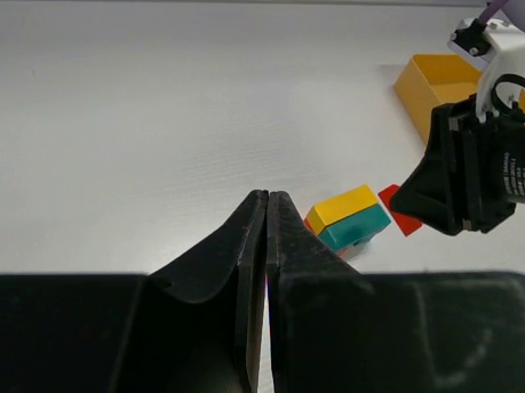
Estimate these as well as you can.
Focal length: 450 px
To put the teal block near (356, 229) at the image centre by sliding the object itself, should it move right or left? left
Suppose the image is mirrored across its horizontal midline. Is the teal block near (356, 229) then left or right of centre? right
